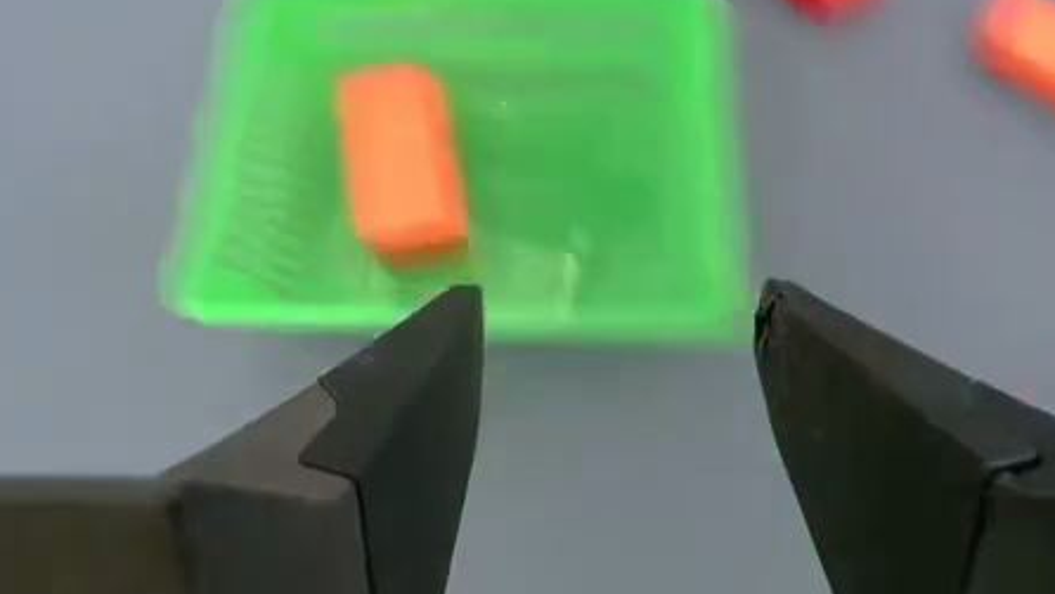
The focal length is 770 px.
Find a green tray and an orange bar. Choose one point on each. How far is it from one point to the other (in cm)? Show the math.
Green tray: at (687, 166), depth ≈ 24.3 cm
Orange bar: at (400, 157), depth ≈ 24.5 cm
Gap across the image ≈ 9.1 cm
Depth gap = 24.5 - 24.3 = 0.2 cm
Distance = sqrt(gap across the image^2 + depth gap^2) = sqrt(9.1^2 + 0.2^2) = 9.1 cm
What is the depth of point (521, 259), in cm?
26.5
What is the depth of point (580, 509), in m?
0.236
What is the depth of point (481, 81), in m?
0.279
